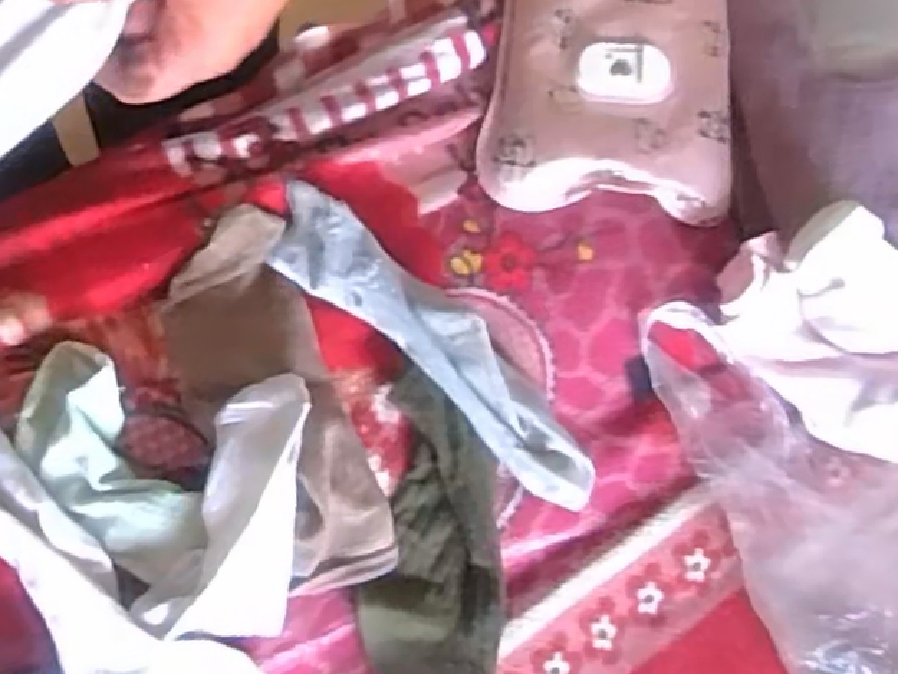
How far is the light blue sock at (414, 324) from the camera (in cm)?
56.2
